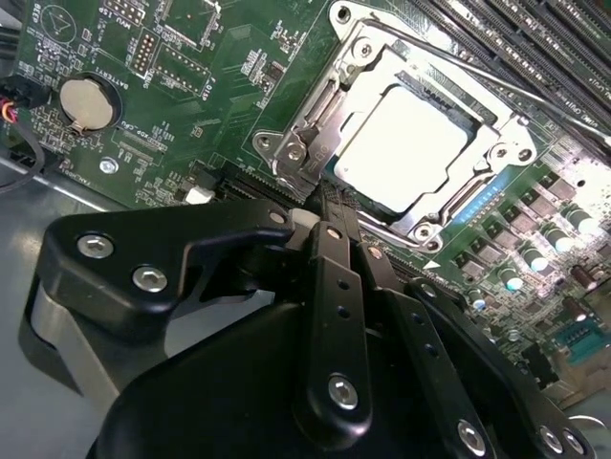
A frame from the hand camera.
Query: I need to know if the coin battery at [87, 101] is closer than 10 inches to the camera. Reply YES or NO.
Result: YES.
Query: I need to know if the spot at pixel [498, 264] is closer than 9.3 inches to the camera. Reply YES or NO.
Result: YES.
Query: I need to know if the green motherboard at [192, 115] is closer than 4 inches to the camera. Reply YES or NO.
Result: NO.
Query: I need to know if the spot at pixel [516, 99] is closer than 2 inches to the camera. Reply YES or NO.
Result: NO.
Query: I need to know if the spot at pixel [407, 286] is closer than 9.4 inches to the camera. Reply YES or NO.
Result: YES.
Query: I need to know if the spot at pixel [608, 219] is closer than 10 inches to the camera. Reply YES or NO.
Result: YES.
